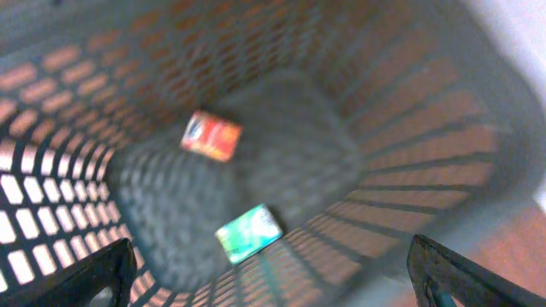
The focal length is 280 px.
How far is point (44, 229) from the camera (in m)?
0.255
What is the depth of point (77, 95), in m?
0.268
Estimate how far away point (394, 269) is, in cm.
19.2
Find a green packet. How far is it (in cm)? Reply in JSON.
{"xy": [252, 231], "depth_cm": 38.5}
